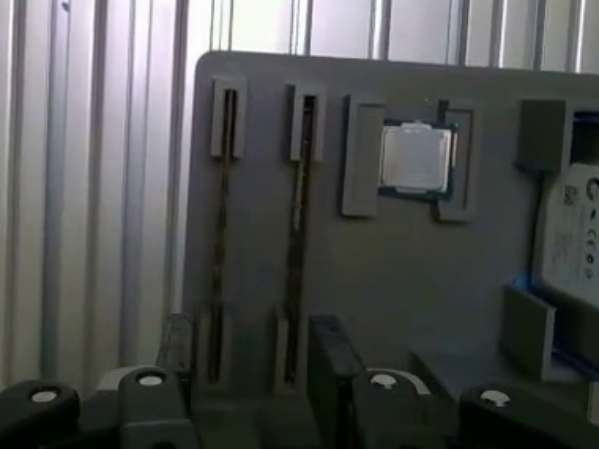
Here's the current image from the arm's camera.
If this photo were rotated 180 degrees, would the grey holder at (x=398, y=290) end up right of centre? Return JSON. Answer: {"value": "no"}
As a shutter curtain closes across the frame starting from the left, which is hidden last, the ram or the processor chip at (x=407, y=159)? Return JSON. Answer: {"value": "the processor chip"}
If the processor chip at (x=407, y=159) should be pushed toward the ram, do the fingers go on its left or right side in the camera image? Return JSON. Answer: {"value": "right"}
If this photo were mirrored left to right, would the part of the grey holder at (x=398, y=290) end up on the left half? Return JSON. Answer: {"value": "yes"}
